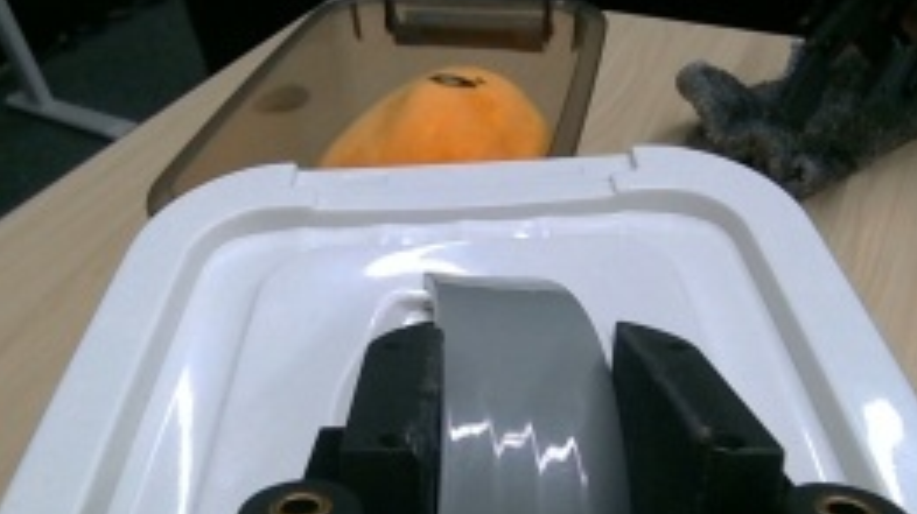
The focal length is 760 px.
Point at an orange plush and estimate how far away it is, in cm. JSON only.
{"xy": [460, 117], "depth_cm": 37.4}
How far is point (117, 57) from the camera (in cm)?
233.8
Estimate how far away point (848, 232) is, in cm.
46.1
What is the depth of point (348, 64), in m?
0.45
